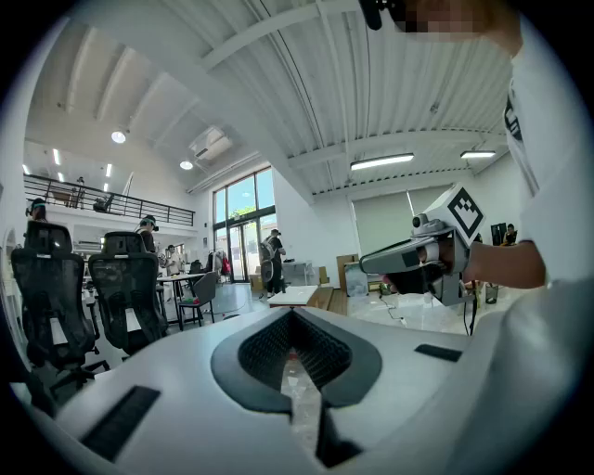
Camera distance of the surface at (378, 138)?
1.75 m

Let me know the depth of the surface at (270, 214).
4.92 m

At what distance from the camera does the surface at (366, 147) appear?
1.88 m

Is the surface at (346, 170) nearer to the point the photo was taken from than the surface at (211, 180)?
Yes

Estimate the distance between the camera and the surface at (348, 240).
3.72 m

